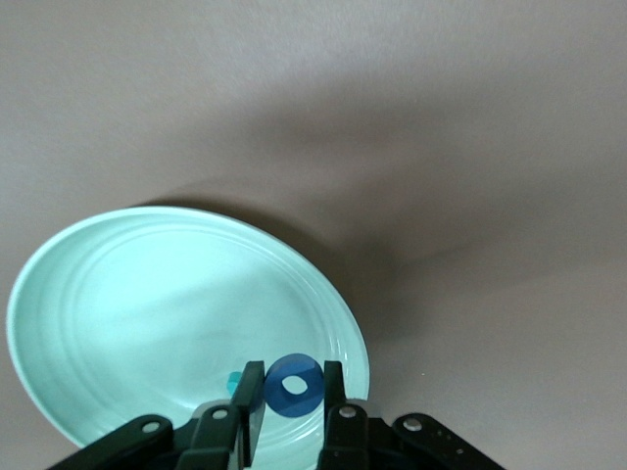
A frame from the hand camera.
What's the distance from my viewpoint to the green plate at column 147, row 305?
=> Estimated at 213 millimetres.
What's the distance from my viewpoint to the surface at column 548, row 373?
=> Estimated at 225 millimetres.
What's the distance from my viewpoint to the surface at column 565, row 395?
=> Estimated at 231 millimetres.
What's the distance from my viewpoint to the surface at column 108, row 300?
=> Estimated at 213 millimetres.
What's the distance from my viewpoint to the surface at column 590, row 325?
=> Estimated at 211 millimetres.
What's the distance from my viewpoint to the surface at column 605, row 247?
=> Estimated at 193 millimetres.
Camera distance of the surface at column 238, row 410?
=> That's 120 millimetres.
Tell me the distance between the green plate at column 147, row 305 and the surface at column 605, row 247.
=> About 247 millimetres, straight-line.
